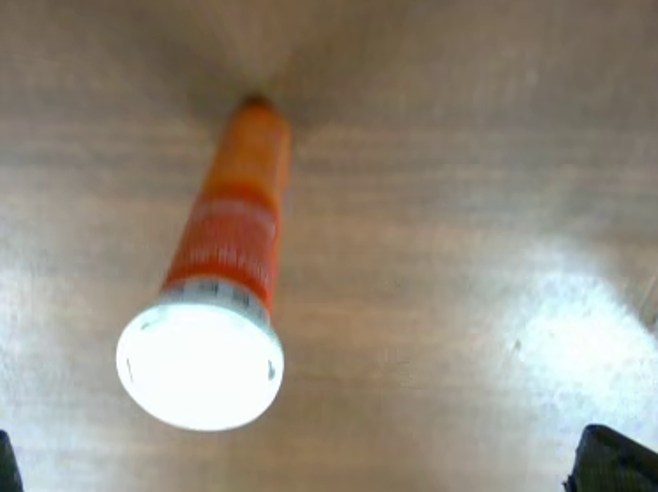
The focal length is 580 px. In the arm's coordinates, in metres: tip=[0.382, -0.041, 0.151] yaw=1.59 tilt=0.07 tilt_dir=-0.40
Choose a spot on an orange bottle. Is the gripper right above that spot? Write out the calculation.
Orange bottle: pixel (200, 353)
Going straight down, the gripper lands at: (312, 141)
Offset right in the picture ≈ -0.022 m
Offset up in the picture ≈ -0.001 m
Picture right, in the arm's axes = (cos(yaw), sin(yaw)) = (cos(1.59), sin(1.59)) = (-0.019, 1.000)
Picture up, in the arm's axes = (-sin(yaw), cos(yaw)) = (-1.000, -0.019)
Move = offset right · picture right + offset up · picture up = -0.022 · (-0.019, 1.000) + (-0.001) · (-1.000, -0.019) = (0.001, -0.022) m
Goal = tip + move = (0.382, -0.041) + (0.001, -0.022) = (0.383, -0.063) m
Distance to move = √(0.001² + (-0.022)²) = 0.022 m
Lined up (within 0.02 m)? 0.022 ≥ 0.02, so no
